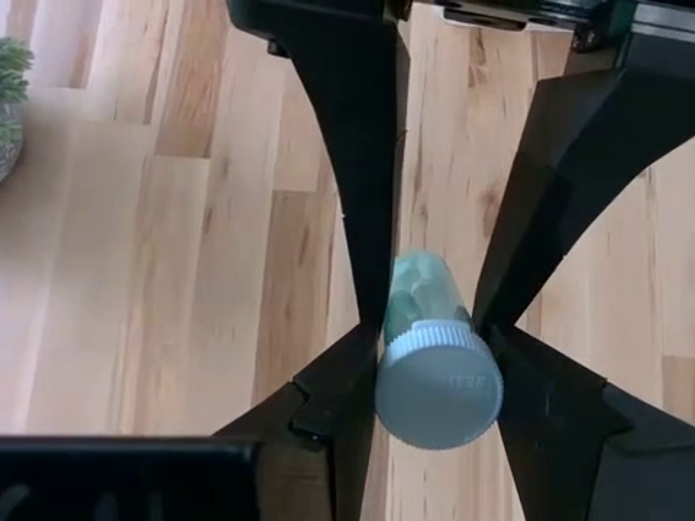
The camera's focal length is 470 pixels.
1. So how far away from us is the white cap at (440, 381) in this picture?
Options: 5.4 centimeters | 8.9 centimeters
8.9 centimeters
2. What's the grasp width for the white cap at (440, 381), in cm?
2.4 centimeters.
